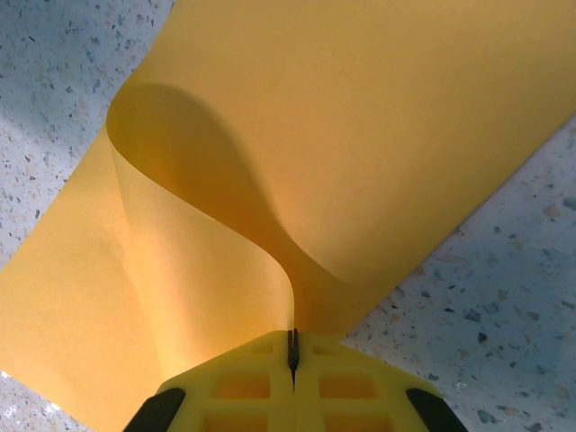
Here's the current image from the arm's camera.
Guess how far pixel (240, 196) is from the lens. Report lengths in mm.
99 millimeters
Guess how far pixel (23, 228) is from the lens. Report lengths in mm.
147 millimeters
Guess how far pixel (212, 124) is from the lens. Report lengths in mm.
98 millimeters
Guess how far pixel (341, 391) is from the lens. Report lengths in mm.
71 millimeters
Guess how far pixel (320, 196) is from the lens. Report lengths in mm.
91 millimeters
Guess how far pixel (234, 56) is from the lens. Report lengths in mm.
93 millimeters
